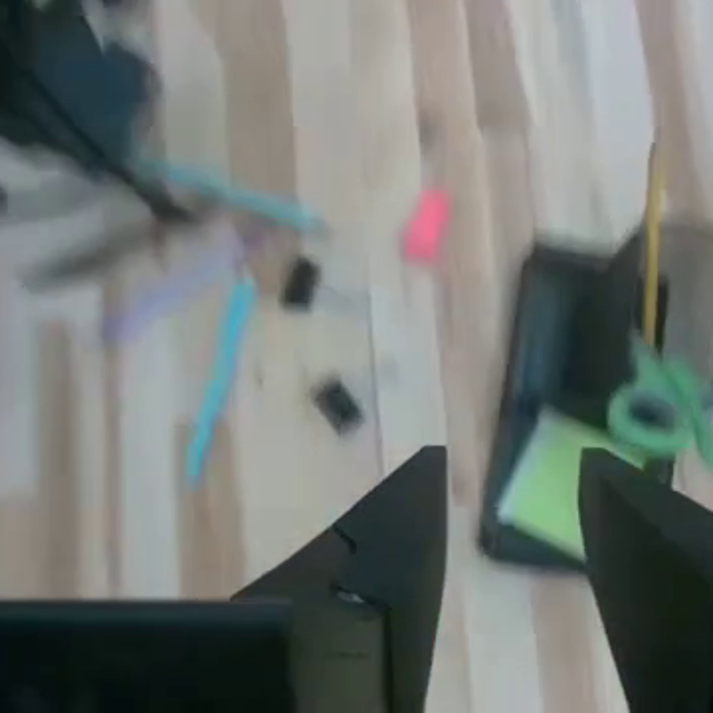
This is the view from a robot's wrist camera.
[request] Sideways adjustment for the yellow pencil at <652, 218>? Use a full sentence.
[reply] The left/right displacement of the yellow pencil at <652, 218> relative to the tool tip is 10.0 centimeters to the right.
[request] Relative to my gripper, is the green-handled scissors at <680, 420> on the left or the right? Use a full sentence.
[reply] To grasp the green-handled scissors at <680, 420>, the jaws have to slide right.
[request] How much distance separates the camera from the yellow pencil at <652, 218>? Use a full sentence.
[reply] Along the camera's viewing axis, the yellow pencil at <652, 218> is 35.9 centimeters out.
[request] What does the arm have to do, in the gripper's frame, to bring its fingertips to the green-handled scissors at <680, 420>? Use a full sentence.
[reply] Measured from the fingertips in the gripper's frame, the green-handled scissors at <680, 420> lie 9.6 centimeters to the right, 7.8 centimeters down and 17.8 centimeters forward.
